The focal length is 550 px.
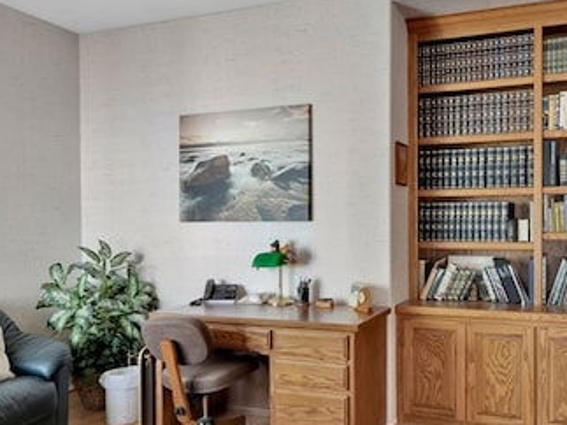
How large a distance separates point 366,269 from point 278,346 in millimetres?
781

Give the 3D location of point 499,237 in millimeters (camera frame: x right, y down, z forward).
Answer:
(1390, 164, 3407)

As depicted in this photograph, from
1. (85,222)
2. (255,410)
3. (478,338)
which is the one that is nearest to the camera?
(478,338)

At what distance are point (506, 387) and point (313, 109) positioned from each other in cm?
211

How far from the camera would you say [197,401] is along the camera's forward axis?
3.62 metres

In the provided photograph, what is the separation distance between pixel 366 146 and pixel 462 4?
1.06m

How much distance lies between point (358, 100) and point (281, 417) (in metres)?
1.95

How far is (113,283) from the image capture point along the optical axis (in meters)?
4.02

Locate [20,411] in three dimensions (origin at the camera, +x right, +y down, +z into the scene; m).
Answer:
(-1.37, 1.06, 3.04)

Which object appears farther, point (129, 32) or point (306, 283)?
point (129, 32)

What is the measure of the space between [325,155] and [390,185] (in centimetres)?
49

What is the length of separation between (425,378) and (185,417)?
1450 millimetres

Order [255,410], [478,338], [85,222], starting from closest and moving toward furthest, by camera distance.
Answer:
[478,338]
[255,410]
[85,222]

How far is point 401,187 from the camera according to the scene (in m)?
3.53

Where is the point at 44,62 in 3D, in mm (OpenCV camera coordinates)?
(-1702, -1077, 4299)

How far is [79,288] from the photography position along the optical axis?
12.8ft

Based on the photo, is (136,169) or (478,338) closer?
(478,338)

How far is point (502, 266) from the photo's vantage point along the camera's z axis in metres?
3.44

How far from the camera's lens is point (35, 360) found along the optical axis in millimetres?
3359

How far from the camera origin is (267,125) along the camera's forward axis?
3.79 m

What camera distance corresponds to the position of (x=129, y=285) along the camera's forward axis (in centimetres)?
405

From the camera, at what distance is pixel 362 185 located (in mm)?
3470

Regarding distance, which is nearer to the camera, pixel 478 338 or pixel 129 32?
pixel 478 338
